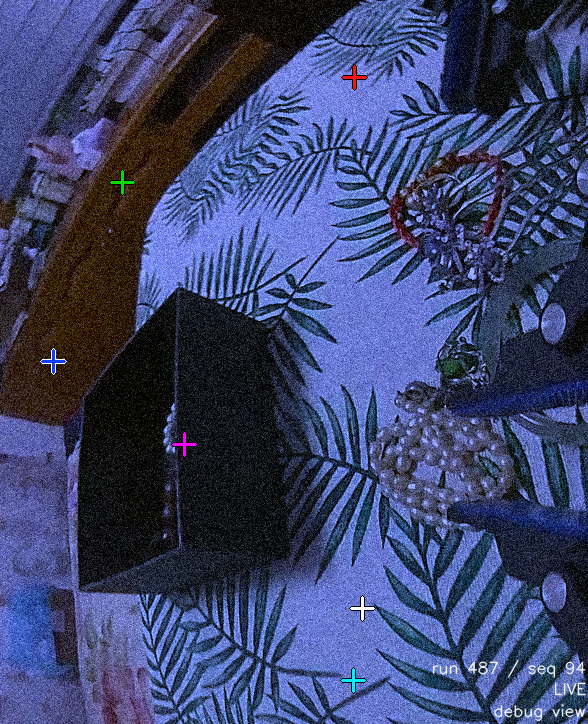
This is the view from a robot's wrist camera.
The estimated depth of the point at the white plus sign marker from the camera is 16 centimeters.
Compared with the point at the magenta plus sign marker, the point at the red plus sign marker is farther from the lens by 11 centimeters.
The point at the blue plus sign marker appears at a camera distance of 182 centimeters.
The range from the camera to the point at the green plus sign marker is 131 centimeters.
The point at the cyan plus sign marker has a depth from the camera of 15 centimeters.
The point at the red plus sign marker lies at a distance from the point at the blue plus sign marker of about 185 centimeters.
